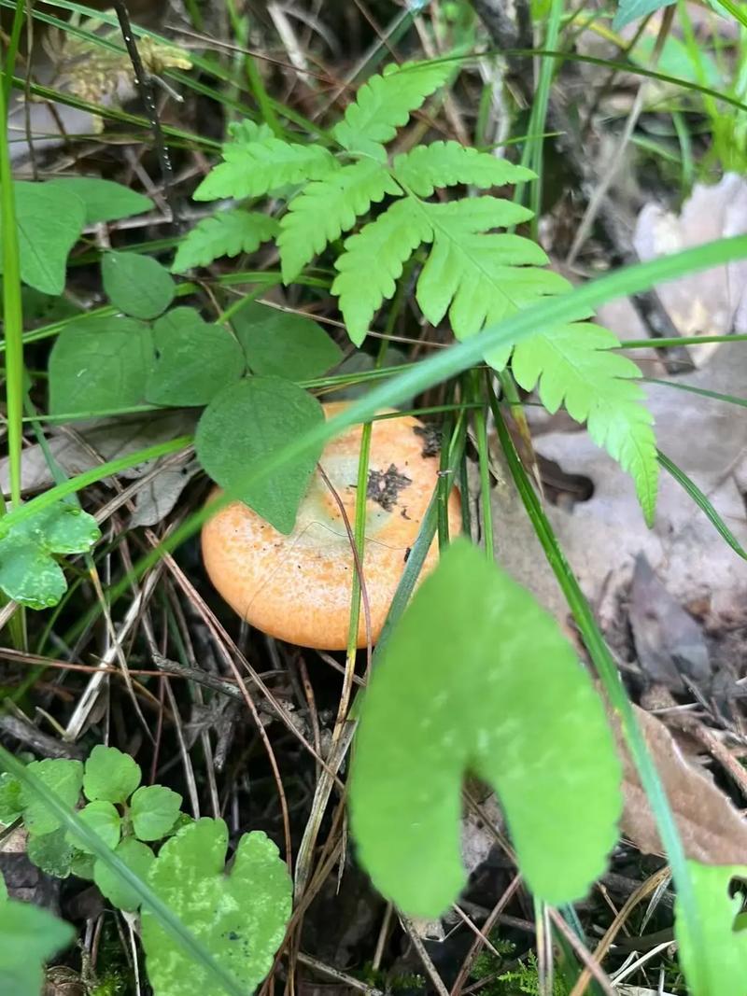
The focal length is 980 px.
[request] Test: the oval green leaf near x=488, y=731 width greater than 0.8 inches? Answer yes or no.
[reply] Yes
[request] how far is it the green grass blade near x=608, y=675 to the fern leaflet near x=595, y=396
A rough figure will do.
[reply] Approx. 2 inches
[request] Please tell me how long the oval green leaf near x=488, y=731 is. A rough figure will do.
[reply] Approx. 2 inches
[request] Which is further off, the mushroom cap or the fern leaflet near x=595, y=396?
[reply] The mushroom cap
